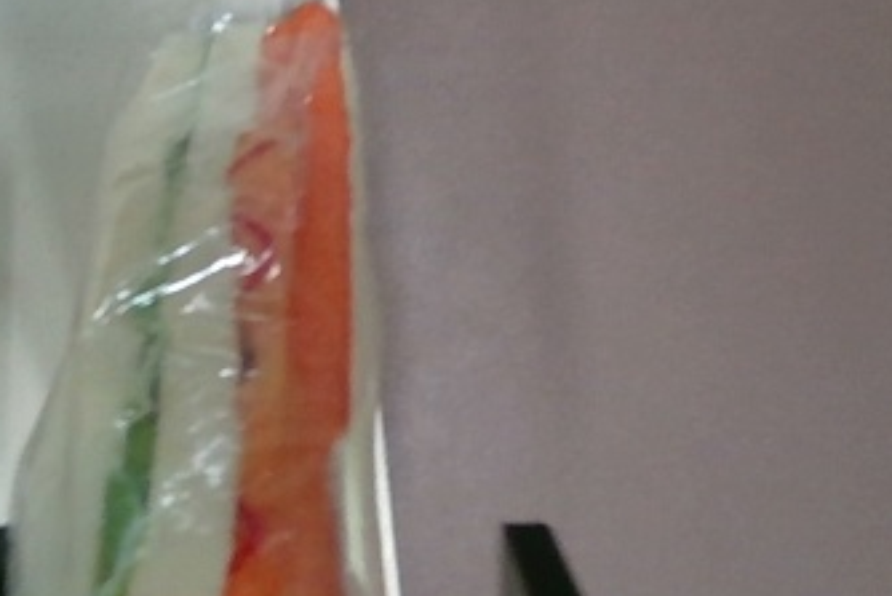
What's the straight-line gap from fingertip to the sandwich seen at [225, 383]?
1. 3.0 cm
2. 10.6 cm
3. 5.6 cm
1
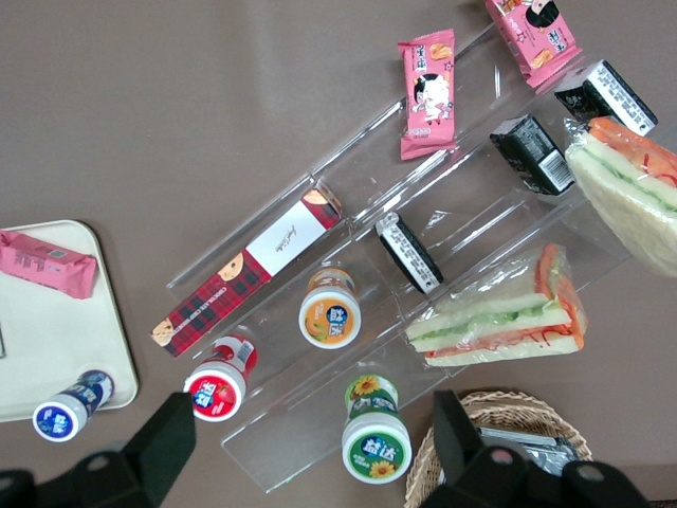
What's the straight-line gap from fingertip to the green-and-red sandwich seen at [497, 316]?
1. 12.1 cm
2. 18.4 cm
2
